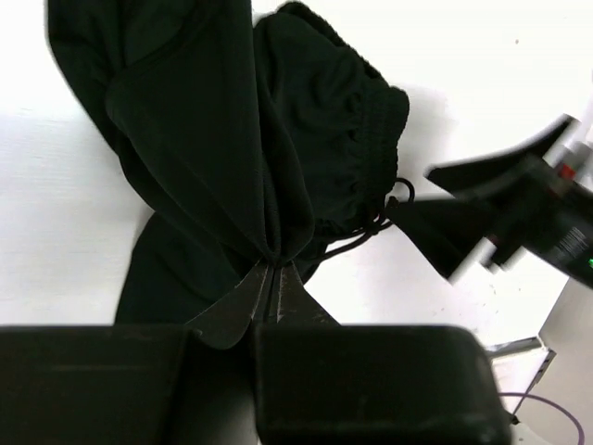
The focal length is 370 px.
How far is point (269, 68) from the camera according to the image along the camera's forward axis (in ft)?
0.97

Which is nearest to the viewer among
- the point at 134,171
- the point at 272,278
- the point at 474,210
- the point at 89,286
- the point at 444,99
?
the point at 272,278

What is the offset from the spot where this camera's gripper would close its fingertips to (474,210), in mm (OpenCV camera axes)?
(133, -27, 100)

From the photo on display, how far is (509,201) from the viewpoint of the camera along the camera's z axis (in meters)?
0.24

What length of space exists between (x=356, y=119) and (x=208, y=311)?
0.967ft

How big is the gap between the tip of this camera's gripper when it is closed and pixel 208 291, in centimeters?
23.7

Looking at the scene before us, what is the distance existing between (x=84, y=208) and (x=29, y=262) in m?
0.07

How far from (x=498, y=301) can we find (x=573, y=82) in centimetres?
35.6

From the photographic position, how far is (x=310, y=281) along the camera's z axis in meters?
0.43

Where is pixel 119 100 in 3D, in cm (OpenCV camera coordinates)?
(-12.2, -9.0, 25.9)

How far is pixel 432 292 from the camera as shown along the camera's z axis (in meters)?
0.54

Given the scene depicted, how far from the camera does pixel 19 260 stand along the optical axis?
297 mm

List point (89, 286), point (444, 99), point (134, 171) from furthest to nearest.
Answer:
point (444, 99), point (89, 286), point (134, 171)

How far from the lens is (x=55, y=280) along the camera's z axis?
315 millimetres

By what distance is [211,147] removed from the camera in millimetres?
239

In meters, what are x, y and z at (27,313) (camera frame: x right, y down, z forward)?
(-0.232, 0.078, 0.318)

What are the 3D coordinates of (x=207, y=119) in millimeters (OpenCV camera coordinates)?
(-57, -74, 252)

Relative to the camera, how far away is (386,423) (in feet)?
0.10

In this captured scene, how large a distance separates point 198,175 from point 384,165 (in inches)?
8.57

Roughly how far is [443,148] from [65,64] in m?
0.38

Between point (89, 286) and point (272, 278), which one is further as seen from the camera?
point (89, 286)

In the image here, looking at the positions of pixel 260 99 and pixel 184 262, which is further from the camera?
pixel 184 262

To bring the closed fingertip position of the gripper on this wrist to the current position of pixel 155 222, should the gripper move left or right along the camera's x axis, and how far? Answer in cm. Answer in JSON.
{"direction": "left", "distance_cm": 11.5}

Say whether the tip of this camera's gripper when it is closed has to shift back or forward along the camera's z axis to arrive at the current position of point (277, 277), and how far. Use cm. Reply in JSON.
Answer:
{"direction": "back", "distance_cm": 3.0}

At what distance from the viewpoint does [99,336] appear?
34 mm

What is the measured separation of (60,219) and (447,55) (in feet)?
1.31
